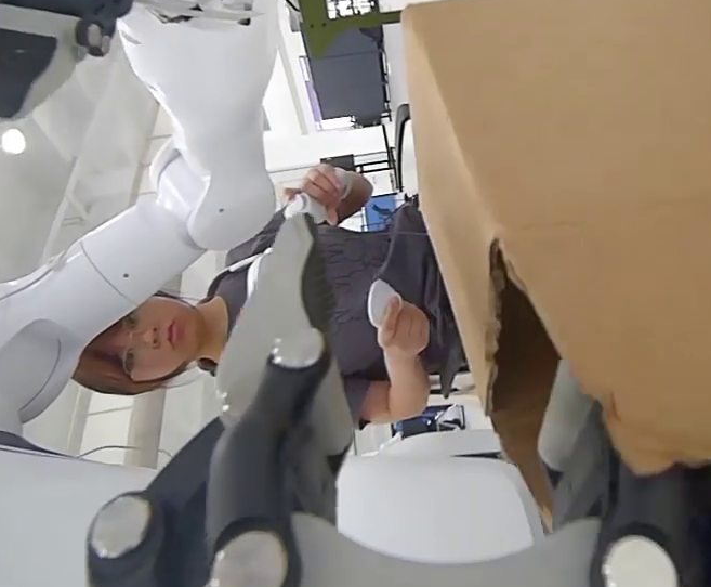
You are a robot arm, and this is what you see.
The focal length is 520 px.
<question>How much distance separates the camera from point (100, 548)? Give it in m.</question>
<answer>0.076 m.</answer>
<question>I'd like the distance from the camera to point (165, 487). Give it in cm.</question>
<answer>8.2 cm.</answer>
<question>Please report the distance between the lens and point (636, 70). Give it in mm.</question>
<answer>83 mm.</answer>
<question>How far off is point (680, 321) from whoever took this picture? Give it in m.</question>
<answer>0.061 m.</answer>
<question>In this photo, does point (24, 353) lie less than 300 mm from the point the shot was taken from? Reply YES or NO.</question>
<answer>NO.</answer>
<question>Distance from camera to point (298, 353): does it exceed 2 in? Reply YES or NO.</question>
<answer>YES.</answer>
